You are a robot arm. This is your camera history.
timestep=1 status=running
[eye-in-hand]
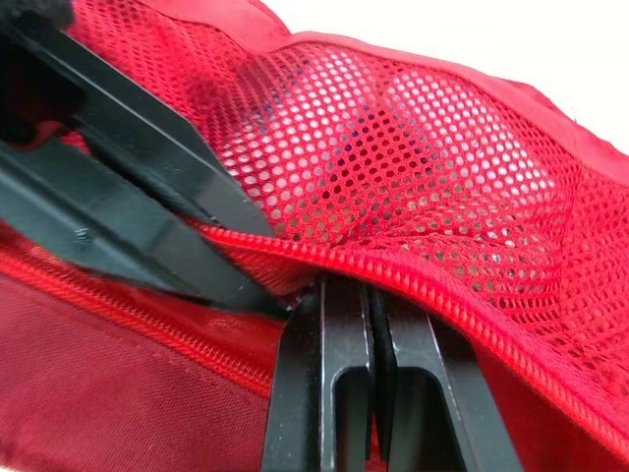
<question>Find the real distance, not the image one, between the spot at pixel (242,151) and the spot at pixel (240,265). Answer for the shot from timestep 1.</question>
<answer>~1.5in</answer>
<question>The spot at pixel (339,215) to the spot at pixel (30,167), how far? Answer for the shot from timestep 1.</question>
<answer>~2.6in</answer>
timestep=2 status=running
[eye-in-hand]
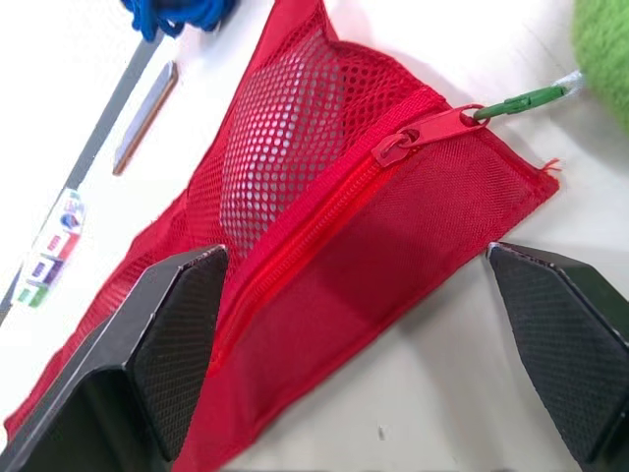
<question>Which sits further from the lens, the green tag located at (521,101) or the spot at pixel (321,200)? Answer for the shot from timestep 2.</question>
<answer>the spot at pixel (321,200)</answer>
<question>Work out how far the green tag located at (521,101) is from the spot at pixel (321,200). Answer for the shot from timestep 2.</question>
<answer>~2.3in</answer>
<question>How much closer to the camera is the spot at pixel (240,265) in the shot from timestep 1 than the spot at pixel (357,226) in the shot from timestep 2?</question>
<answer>1.5in</answer>
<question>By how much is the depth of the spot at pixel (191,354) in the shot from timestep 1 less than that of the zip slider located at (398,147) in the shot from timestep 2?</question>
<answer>0.9in</answer>
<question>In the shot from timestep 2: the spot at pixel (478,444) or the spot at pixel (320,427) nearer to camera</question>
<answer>the spot at pixel (478,444)</answer>
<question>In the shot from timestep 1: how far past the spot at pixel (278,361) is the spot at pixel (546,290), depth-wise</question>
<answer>~1.5in</answer>
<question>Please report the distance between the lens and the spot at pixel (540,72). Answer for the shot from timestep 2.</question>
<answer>~3.9in</answer>
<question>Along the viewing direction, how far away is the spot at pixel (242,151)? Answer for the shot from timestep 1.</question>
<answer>~4.0in</answer>
